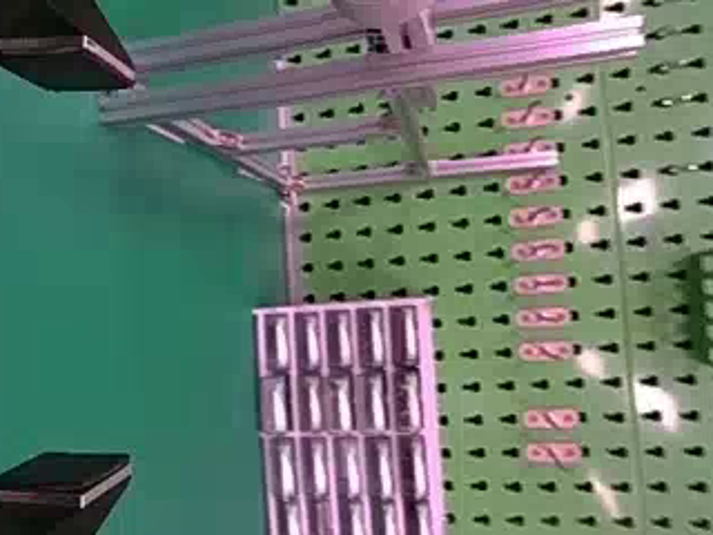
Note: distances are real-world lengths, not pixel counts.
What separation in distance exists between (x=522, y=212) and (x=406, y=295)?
0.216 metres

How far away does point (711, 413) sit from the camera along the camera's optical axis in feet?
2.135

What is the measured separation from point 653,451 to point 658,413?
0.056m

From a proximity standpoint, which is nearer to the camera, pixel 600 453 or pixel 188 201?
pixel 188 201

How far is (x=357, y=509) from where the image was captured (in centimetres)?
60.6

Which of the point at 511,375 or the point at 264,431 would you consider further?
the point at 511,375

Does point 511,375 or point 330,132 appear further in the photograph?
point 511,375

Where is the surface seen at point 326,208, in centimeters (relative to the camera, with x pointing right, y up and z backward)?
(-4.9, 9.6, -79.1)

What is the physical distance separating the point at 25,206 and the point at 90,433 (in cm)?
17.1

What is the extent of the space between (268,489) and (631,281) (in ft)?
1.906

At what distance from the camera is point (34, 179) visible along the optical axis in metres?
0.332

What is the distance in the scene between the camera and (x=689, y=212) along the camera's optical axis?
0.668 metres

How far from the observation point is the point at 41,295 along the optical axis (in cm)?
33.0

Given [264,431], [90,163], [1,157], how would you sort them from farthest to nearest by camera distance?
[264,431] → [90,163] → [1,157]

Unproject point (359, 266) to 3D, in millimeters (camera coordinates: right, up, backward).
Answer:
(6, 2, -777)

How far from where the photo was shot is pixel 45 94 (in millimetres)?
347

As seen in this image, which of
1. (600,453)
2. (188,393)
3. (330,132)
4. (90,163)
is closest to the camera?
(90,163)

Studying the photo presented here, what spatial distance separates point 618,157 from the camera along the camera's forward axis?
0.692 metres

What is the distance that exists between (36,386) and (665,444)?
75.4cm

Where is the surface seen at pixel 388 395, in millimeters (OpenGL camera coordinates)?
(40, -158, -591)

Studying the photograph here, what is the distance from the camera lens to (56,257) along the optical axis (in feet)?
1.133

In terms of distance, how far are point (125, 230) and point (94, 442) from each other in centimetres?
17.2

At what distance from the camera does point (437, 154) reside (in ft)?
2.466
